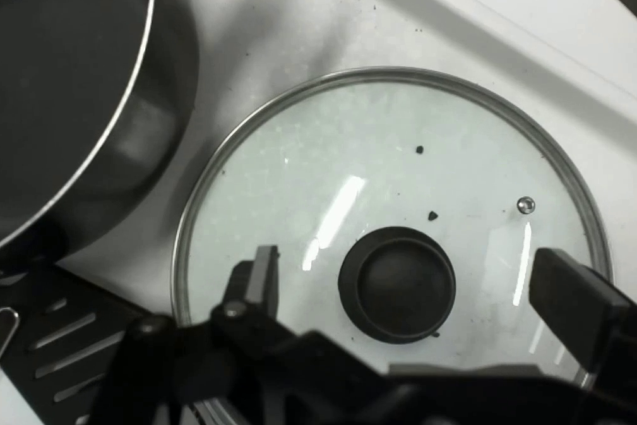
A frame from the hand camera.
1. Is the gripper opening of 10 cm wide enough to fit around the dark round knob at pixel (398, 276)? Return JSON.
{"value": true}
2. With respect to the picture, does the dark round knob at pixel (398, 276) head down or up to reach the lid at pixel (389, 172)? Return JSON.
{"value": "up"}
